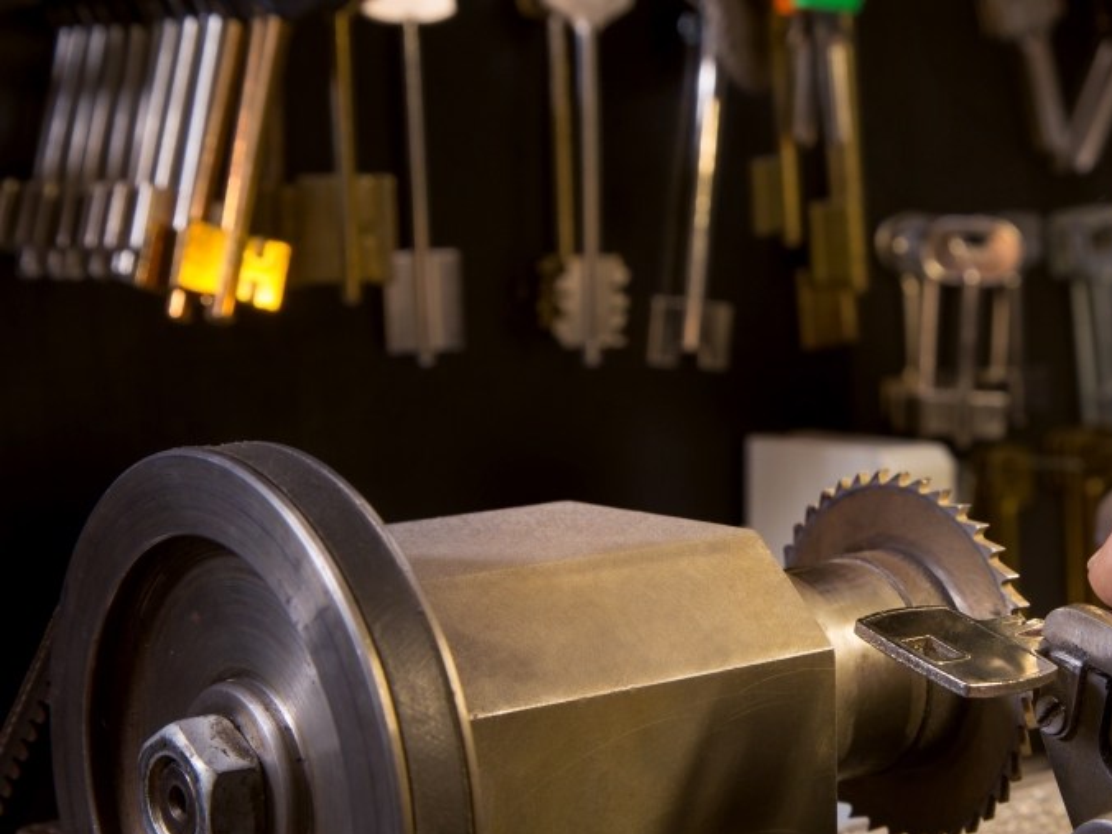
Q: In the real world, how long is the circular cutting blade seen at (x=951, y=726)?
a) 2.5 inches
b) 1.7 inches
A: a)
Q: How distant is the circular cutting blade seen at (x=951, y=726) from the bolt seen at (x=203, y=795)?
a) 3.1 inches
b) 1.8 inches
c) 5.1 inches
A: c)
